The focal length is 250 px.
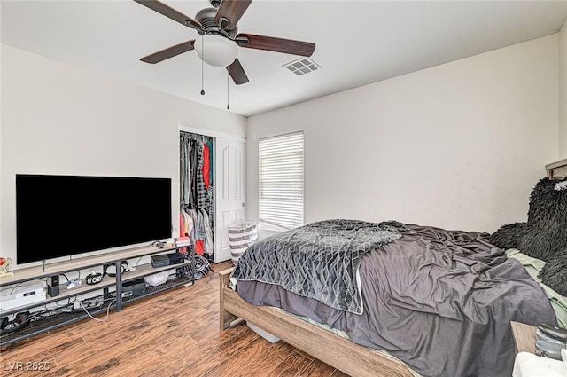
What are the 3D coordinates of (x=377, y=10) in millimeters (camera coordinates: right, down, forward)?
(717, -1353, 1882)

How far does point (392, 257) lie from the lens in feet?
5.41

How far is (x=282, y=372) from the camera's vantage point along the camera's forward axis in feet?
5.63

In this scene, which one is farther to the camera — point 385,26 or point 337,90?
point 337,90

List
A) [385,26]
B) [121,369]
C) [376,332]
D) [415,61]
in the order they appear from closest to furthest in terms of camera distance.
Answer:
[376,332], [121,369], [385,26], [415,61]

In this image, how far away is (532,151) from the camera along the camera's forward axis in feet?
7.68

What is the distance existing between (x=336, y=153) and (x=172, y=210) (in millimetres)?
2485

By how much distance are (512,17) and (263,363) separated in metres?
3.33

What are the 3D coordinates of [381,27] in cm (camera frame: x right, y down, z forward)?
(83, -136, 209)

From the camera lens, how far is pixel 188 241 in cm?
333

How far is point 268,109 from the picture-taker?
14.1 ft

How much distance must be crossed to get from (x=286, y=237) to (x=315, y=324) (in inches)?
27.7

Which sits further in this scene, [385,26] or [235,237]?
[235,237]

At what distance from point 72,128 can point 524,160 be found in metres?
4.61

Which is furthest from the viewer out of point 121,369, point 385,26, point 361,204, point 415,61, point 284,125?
point 284,125

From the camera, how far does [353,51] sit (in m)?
2.47

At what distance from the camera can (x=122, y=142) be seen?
10.0 feet

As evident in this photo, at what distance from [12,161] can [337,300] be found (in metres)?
3.14

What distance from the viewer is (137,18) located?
1940 mm

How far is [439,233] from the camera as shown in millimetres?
2326

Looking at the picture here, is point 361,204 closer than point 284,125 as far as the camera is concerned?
Yes

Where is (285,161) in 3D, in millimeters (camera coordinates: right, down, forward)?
(38, -466, 4199)

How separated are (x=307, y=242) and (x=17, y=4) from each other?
109 inches
